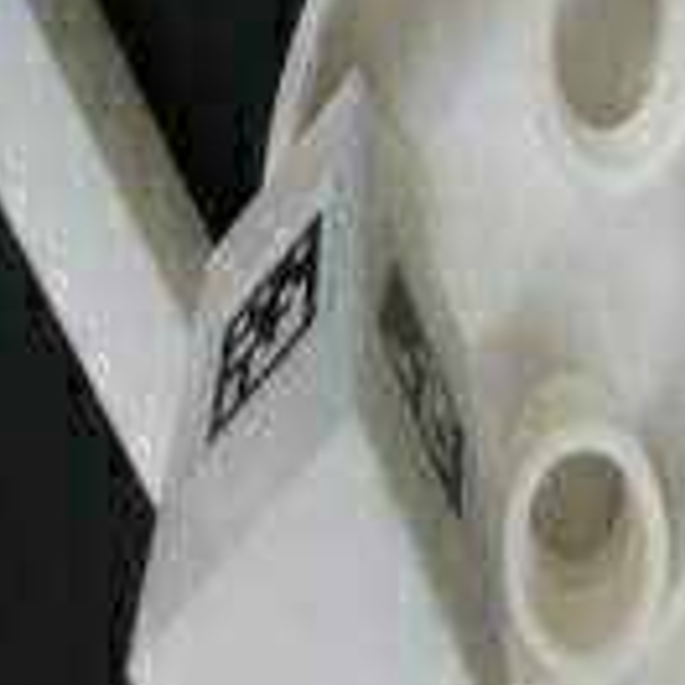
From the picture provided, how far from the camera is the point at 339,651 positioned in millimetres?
92

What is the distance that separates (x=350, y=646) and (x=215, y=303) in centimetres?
5.7

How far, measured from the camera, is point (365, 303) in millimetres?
104

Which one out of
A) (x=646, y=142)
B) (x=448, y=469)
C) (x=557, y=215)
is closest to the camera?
(x=448, y=469)

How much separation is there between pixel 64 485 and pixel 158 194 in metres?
0.057

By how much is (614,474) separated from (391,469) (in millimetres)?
102

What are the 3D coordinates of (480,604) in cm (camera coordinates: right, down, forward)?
(1.8, 1.9, 10.4)

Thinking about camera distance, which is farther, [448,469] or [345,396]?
[448,469]

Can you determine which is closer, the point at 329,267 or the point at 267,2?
the point at 329,267

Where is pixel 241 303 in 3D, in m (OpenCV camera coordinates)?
(-0.016, -0.003, 0.130)

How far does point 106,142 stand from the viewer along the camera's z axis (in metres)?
0.167

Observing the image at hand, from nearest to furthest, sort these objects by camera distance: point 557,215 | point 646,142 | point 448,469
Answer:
point 448,469, point 646,142, point 557,215

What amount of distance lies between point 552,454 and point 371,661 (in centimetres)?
7.6

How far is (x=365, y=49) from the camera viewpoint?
0.170 meters

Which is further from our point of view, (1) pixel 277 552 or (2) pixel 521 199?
(2) pixel 521 199

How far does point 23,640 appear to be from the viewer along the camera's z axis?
0.709 ft

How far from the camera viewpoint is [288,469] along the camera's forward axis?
0.307 ft

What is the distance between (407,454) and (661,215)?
93 mm

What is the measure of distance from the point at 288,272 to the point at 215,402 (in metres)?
0.015

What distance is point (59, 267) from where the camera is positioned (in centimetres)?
16.7

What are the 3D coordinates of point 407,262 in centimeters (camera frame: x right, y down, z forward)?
(1.0, -0.7, 12.9)

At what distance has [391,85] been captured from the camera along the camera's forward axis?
172mm

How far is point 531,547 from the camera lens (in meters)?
0.178
